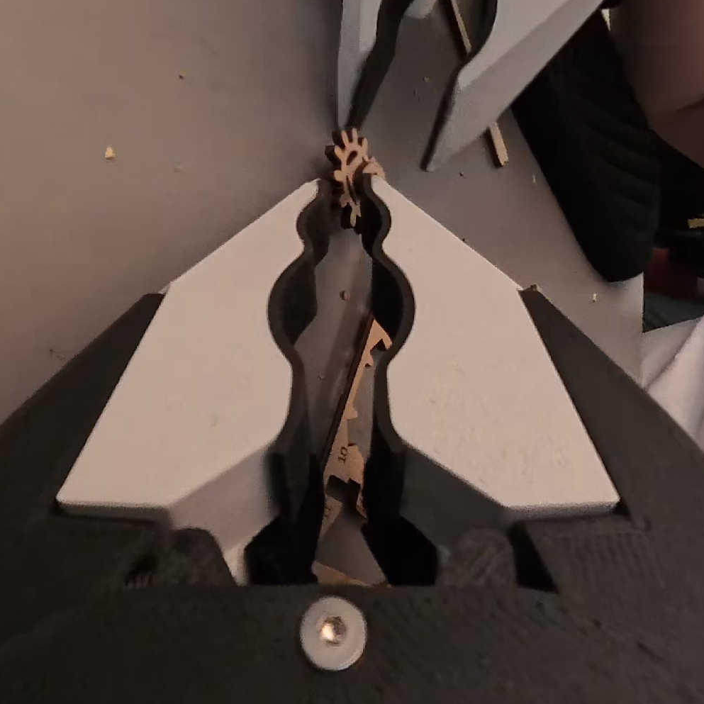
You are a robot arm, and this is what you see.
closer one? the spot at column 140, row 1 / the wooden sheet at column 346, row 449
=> the spot at column 140, row 1
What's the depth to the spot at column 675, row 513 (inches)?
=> ~2.7 inches
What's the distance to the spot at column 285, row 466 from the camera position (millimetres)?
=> ~76 millimetres
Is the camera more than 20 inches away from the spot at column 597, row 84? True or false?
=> false
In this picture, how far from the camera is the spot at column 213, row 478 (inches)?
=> ~2.8 inches
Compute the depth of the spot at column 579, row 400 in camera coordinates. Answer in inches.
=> ~3.1 inches
